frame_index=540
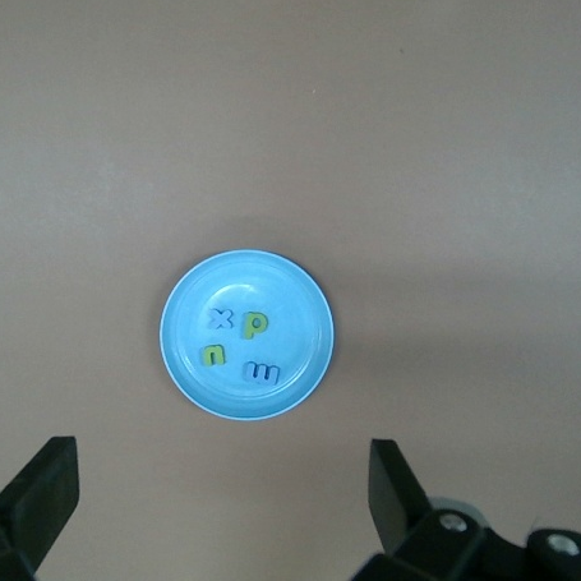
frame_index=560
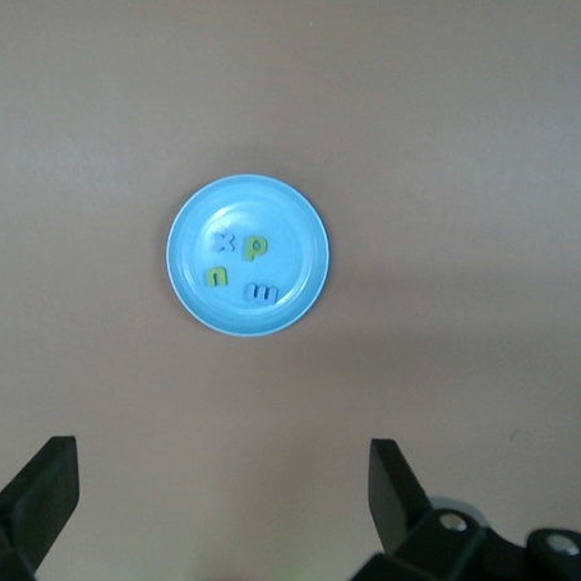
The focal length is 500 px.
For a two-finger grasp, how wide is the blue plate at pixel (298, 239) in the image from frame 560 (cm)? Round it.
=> 20
